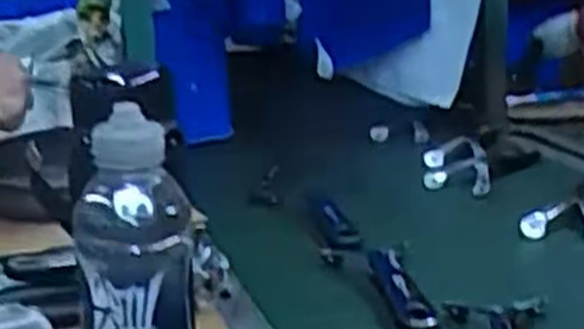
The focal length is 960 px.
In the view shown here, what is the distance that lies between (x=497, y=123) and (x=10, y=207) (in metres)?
0.752

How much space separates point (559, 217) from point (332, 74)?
556 millimetres

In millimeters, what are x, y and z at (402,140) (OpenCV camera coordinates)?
(169, -36, 1454)

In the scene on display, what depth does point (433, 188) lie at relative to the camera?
1173 mm

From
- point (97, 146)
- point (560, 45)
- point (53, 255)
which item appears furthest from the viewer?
point (560, 45)

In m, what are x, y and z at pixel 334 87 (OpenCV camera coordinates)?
(0.065, -0.119, 1.476)

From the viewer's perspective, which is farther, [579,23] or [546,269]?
[579,23]

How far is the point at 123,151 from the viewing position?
1.858ft

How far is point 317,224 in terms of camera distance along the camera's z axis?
1021mm

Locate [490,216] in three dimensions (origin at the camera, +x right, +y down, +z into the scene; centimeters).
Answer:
(24.5, 6.4, 116.8)

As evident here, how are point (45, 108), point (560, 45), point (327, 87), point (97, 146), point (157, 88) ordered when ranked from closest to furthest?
point (97, 146), point (157, 88), point (45, 108), point (327, 87), point (560, 45)

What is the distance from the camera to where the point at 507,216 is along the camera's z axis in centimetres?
116.8

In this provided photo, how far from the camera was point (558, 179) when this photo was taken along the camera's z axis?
119.7 centimetres

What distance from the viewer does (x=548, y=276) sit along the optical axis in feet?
3.235

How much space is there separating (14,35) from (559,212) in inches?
32.52

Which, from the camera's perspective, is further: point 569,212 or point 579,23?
point 579,23

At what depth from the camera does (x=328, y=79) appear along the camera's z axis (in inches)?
57.43

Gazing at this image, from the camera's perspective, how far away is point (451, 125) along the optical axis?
1.438m

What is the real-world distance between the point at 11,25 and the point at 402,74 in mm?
584

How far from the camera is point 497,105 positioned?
59.11 inches

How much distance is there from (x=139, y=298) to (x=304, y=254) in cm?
44.4

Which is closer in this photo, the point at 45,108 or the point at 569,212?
the point at 569,212

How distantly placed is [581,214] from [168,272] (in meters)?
0.566
